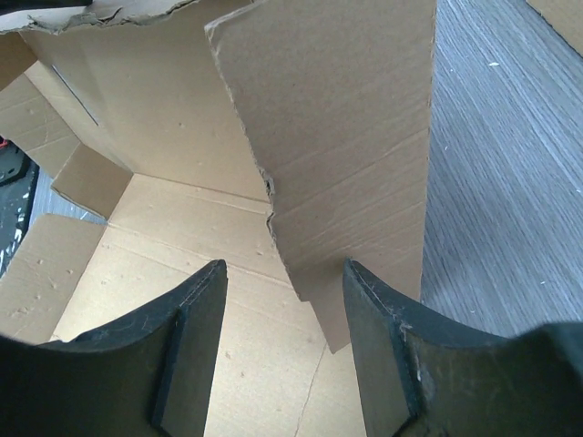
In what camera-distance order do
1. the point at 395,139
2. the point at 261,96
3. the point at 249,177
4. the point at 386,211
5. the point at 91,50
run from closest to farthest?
the point at 261,96 → the point at 395,139 → the point at 386,211 → the point at 91,50 → the point at 249,177

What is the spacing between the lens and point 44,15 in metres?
0.149

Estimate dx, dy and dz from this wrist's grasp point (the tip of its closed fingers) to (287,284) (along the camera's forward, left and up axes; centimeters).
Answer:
(10.8, -0.3, -2.7)

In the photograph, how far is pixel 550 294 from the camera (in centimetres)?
19.4

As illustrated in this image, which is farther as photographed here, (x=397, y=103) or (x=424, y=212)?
(x=424, y=212)

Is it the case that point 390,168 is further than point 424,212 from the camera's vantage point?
No

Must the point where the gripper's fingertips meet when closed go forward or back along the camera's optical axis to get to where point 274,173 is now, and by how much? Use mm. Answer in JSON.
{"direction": "back", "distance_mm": 40}

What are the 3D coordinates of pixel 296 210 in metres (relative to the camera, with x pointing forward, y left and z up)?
(0.122, -0.003, 0.004)

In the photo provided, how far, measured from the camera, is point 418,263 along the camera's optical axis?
17.1 cm

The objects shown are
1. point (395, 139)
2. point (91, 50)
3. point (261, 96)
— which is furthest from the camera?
point (91, 50)

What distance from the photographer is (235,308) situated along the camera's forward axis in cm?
26.5

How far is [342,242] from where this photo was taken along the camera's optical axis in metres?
0.142

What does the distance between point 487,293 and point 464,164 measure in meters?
0.087

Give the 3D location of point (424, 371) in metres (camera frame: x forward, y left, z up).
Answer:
(0.061, -0.023, -0.025)

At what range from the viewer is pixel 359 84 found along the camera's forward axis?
3.90 inches

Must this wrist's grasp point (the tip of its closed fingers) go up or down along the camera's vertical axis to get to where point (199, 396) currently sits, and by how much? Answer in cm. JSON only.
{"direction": "down", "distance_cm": 3.3}

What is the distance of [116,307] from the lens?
0.310 metres

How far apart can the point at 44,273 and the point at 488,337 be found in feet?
1.200

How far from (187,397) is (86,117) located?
0.285 metres

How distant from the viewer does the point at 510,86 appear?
24.8 centimetres

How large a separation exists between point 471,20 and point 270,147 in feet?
0.890

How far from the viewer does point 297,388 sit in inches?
8.92

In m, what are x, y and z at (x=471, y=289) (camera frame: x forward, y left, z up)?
(0.210, -0.109, -0.039)

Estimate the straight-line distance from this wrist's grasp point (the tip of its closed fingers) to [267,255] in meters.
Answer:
0.123

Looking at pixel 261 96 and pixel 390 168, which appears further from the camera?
pixel 390 168

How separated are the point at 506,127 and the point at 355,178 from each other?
6.96 inches

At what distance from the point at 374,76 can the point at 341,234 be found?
6.0cm
